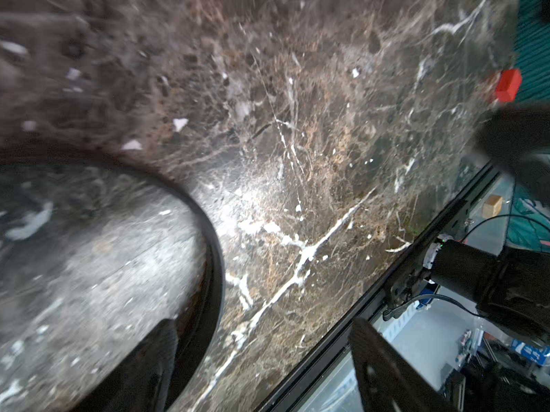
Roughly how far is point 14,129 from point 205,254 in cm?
11.4

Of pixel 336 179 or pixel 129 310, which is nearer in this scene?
pixel 129 310

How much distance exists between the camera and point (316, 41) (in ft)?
0.543

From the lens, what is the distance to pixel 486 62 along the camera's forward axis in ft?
1.019

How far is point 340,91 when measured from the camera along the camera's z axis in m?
0.190

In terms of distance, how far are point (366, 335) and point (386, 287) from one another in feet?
0.864

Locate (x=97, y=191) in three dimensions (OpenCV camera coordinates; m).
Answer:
(-0.094, -0.007, 0.118)

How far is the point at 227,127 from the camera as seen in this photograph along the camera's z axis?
0.147 metres

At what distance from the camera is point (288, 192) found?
18.9 centimetres

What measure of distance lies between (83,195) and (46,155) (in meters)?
0.022

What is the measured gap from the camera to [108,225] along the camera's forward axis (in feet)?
0.409

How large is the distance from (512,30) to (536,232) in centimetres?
42.0

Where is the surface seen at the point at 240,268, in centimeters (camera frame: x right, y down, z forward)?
(-2.7, 4.6, 18.3)

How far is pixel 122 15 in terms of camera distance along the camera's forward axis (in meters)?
0.104

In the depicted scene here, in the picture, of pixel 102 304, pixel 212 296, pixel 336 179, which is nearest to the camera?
pixel 102 304

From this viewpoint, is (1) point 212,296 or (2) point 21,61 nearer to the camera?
(2) point 21,61

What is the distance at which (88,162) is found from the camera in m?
0.112
